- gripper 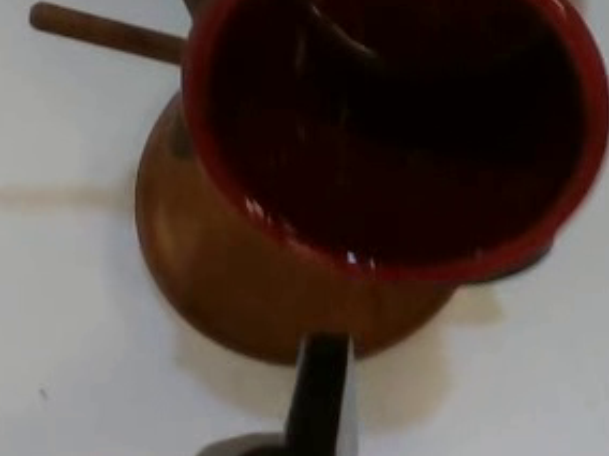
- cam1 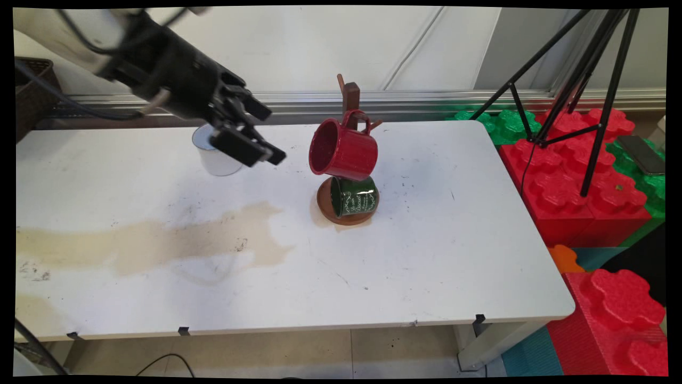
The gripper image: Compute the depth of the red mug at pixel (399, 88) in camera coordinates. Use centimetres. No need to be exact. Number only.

38

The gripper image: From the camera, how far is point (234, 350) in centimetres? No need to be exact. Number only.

54

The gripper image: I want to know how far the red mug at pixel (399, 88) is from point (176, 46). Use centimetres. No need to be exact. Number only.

8

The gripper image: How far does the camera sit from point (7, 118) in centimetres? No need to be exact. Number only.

59

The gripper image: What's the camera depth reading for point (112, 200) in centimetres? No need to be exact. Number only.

57

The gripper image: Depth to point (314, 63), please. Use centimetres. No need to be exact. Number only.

37

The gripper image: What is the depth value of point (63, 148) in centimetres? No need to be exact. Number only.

58

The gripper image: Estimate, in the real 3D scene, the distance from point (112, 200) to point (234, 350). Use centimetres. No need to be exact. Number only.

9

